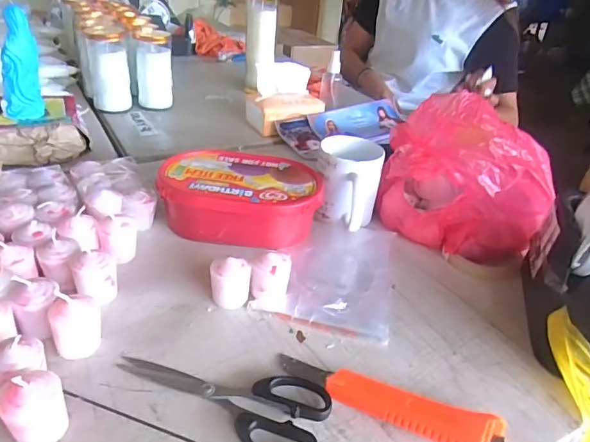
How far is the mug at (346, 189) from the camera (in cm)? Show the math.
Endpoints: (350, 136), (350, 231)
Real size ~ 11.8 cm
Size in pixels = 231 - 136 = 95 px
Focal length ~ 470 px
Distance = focal length * real size / size in pixels = 470 * 11.8 / 95 = 58.4 cm
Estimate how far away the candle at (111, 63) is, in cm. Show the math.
Endpoints: (104, 26), (113, 113)
Real size ~ 16.1 cm
Size in pixels = sqrt((113 - 104)**2 + (113 - 26)**2) = 87 px
Distance = focal length * real size / size in pixels = 470 * 16.1 / 87 = 87.0 cm
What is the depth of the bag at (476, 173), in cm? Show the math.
Endpoints: (377, 193), (555, 193)
Real size ~ 22.0 cm
Size in pixels = 555 - 377 = 178 px
Distance = focal length * real size / size in pixels = 470 * 22.0 / 178 = 58.1 cm
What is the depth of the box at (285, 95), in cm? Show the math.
Endpoints: (245, 105), (325, 105)
Real size ~ 14.6 cm
Size in pixels = 325 - 245 = 80 px
Distance = focal length * real size / size in pixels = 470 * 14.6 / 80 = 85.8 cm
